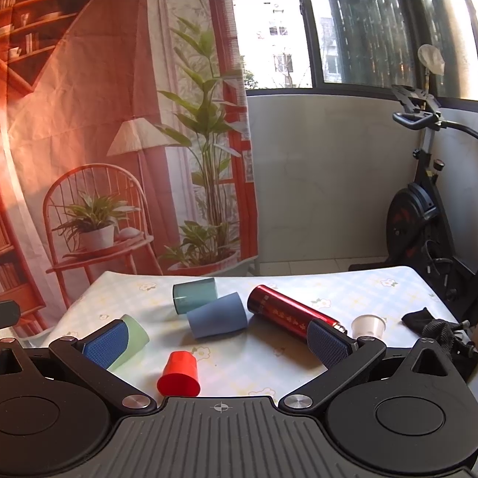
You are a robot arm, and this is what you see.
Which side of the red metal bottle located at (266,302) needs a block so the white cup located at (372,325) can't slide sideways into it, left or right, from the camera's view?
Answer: right
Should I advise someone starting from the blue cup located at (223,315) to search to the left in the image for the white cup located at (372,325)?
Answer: no
